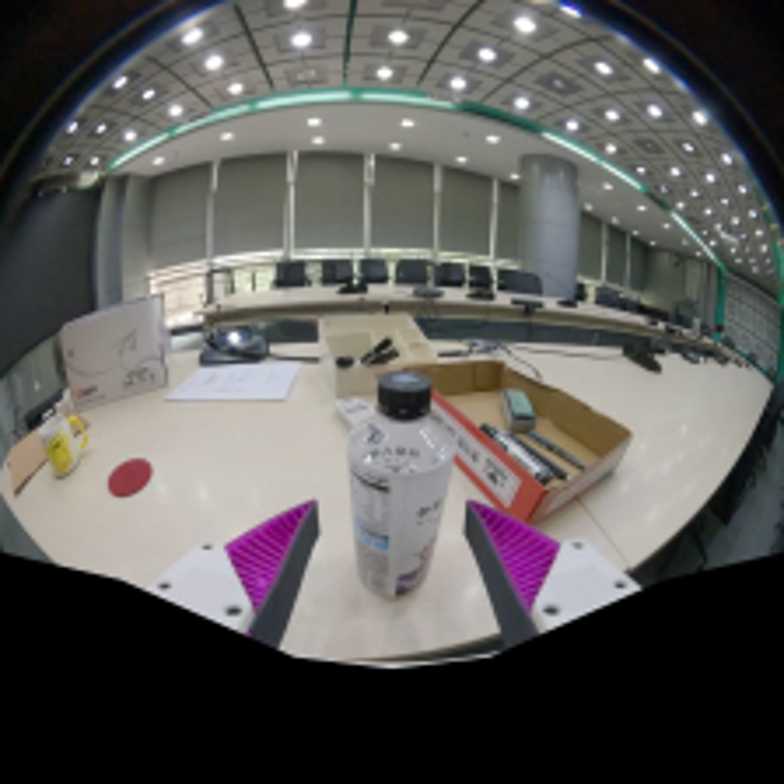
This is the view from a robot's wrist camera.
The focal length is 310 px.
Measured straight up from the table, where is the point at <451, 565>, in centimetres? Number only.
0.0
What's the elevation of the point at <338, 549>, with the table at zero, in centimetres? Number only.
0.0
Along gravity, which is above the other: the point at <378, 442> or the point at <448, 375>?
point at <378, 442>
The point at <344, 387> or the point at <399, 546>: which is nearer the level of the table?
point at <344, 387>
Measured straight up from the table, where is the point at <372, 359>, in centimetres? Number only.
7.1
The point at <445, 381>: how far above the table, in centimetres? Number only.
3.3
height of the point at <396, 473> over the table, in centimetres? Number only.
14.7
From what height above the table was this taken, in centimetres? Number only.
25.6
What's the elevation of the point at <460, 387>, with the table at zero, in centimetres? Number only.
1.5
